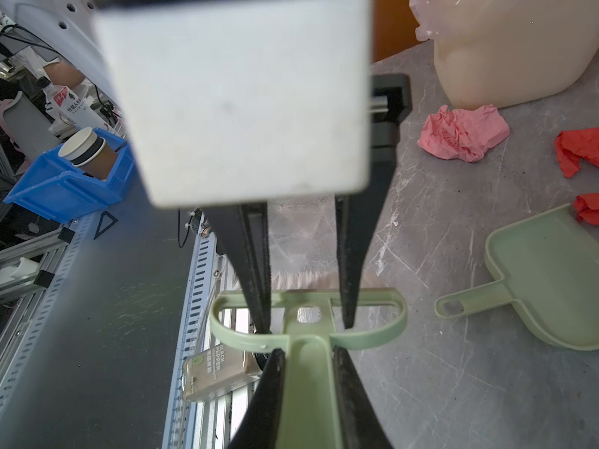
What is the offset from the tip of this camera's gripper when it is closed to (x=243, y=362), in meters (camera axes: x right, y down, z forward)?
(-0.064, 0.096, 0.191)

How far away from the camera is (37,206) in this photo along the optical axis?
2.058 feet

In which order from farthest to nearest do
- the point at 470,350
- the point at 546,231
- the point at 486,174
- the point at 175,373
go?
the point at 175,373 > the point at 486,174 > the point at 546,231 > the point at 470,350

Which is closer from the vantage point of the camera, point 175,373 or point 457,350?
point 457,350

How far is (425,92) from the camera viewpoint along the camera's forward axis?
0.456 m

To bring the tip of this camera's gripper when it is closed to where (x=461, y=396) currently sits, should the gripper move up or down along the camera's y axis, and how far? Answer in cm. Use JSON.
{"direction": "down", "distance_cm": 10.5}

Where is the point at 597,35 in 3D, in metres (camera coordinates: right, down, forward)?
(0.372, -0.220, 0.293)

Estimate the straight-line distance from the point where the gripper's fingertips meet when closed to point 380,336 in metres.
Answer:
0.031

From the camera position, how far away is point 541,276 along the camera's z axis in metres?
0.258

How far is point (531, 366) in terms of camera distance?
0.229 m

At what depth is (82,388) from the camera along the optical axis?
40.2 cm

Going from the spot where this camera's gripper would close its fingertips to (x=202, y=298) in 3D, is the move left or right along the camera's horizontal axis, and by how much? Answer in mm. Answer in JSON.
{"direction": "left", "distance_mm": 154}

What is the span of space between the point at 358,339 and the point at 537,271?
283 mm

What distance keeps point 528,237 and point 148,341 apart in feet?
1.746

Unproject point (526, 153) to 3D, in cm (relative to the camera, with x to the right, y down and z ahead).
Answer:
(31.0, -9.1, 32.9)

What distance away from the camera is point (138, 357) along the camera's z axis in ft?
1.287

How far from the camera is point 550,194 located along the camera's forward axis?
294 mm

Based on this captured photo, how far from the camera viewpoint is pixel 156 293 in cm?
44.5

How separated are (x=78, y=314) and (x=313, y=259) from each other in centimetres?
45.9

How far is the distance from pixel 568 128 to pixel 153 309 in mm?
665

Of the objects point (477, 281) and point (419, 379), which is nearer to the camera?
point (419, 379)

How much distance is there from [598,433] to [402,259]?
19.9 cm

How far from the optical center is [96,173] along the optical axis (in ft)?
2.004

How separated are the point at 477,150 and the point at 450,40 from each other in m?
0.149

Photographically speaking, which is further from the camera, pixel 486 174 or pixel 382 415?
pixel 486 174

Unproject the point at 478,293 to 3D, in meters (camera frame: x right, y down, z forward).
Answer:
(0.183, 0.065, 0.252)

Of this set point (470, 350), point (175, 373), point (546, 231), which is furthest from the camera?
point (175, 373)
